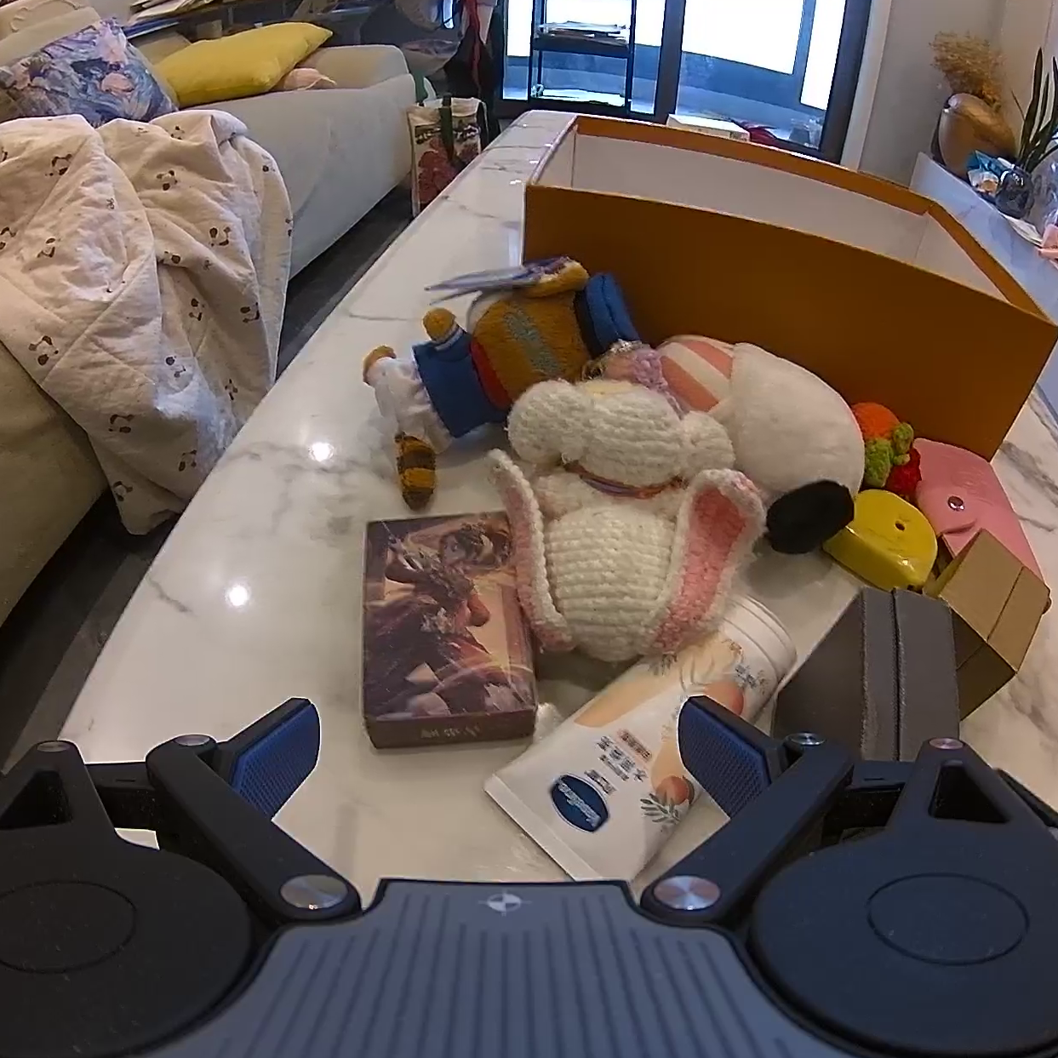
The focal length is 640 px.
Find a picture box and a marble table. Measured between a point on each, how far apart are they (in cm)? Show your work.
Picture box: pixel (444, 618), depth: about 22.2 cm
Marble table: pixel (261, 516), depth: about 28.5 cm
Difference in the image plane: about 10.2 cm
Depth difference = 28.5 - 22.2 = 6.3 cm
Straight-line distance = sqrt(difference in the image plane^2 + depth difference^2) = sqrt(10.2^2 + 6.3^2) = 12.0 cm
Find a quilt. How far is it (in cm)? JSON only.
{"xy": [108, 269], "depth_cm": 56.4}
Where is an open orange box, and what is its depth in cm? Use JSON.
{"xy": [780, 294], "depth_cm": 26.6}
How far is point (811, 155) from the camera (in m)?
2.274
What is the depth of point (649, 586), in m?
0.208
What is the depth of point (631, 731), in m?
0.203
